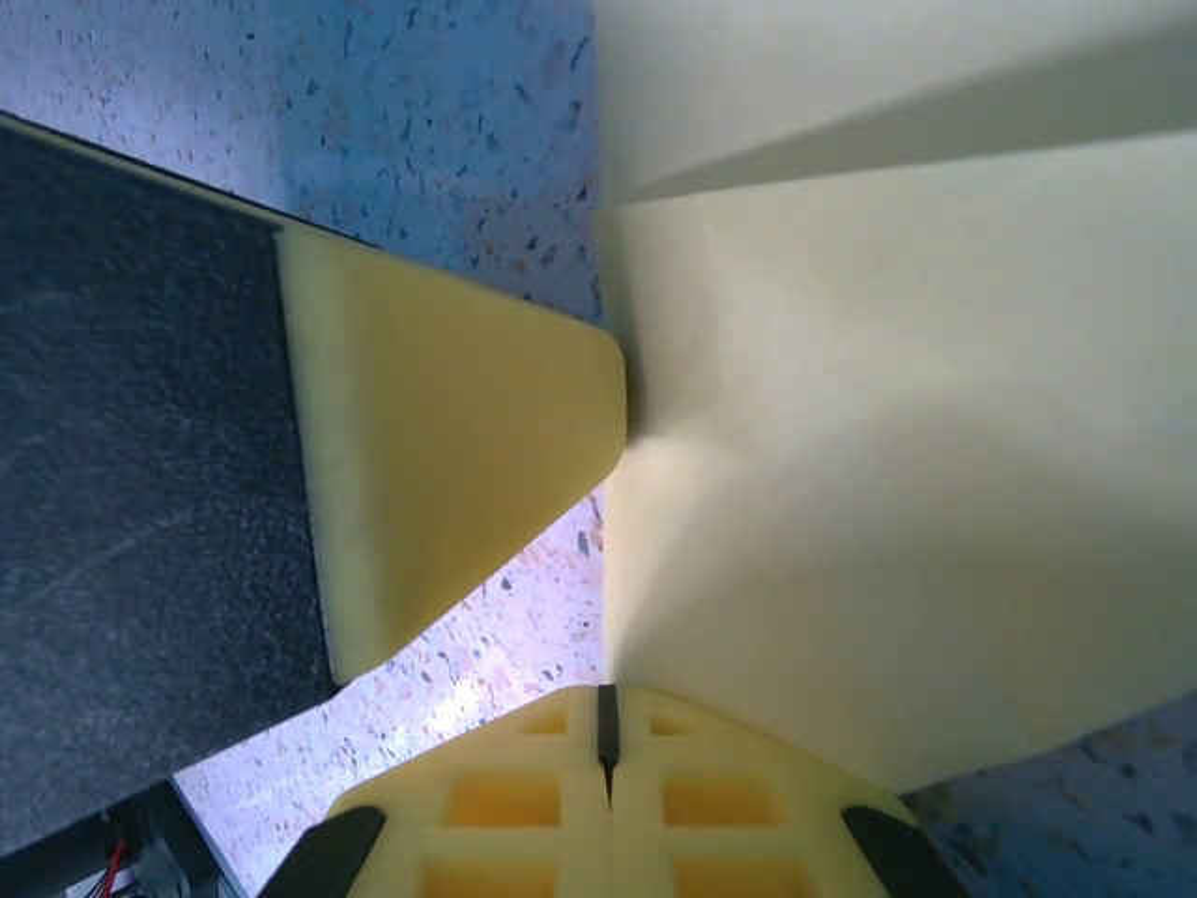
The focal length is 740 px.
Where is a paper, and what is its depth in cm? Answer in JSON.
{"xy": [904, 485], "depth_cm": 6.4}
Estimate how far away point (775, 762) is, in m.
0.07
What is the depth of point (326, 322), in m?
0.05
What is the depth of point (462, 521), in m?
0.06
